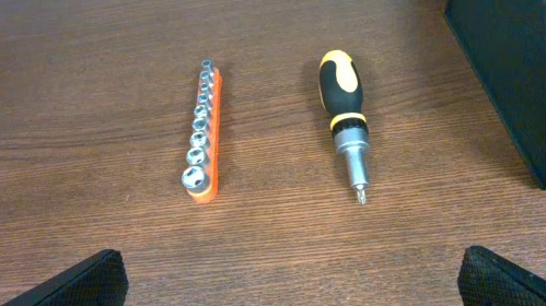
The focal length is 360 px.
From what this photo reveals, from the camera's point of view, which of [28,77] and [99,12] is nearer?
[28,77]

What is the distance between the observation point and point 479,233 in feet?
0.659

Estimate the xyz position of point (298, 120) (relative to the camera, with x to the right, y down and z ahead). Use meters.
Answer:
(0.019, -0.025, 0.269)

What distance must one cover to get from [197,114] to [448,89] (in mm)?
189

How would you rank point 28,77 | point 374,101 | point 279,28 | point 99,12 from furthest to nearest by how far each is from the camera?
point 99,12, point 28,77, point 279,28, point 374,101

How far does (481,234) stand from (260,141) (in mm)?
156

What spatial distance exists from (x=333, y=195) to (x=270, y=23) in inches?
7.50

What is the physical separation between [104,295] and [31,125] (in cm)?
28.9

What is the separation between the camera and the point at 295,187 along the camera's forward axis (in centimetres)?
23.9

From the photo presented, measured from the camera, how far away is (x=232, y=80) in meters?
0.304

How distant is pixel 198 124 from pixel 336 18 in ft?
0.552

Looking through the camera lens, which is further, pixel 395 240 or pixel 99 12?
pixel 99 12

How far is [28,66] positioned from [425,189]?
1.265ft

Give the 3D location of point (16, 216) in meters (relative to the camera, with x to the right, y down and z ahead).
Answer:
(-0.183, 0.046, 0.266)

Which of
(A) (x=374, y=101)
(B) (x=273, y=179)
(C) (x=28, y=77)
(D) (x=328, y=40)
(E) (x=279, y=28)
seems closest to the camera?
(B) (x=273, y=179)

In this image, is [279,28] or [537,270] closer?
[537,270]

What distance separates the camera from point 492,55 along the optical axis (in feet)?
0.779

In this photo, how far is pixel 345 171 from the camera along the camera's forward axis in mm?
239

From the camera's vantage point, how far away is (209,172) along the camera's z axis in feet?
0.796

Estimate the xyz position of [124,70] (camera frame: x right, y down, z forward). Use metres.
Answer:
(-0.138, -0.077, 0.336)

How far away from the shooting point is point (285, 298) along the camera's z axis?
202 mm

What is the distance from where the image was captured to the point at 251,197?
0.241 meters

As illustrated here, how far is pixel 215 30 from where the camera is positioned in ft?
1.138
